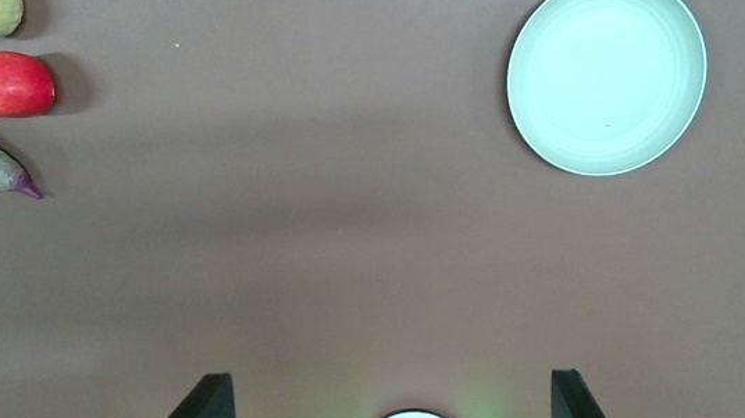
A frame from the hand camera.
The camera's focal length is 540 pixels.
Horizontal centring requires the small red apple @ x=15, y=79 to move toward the right.
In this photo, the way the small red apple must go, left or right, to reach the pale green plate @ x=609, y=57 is right.
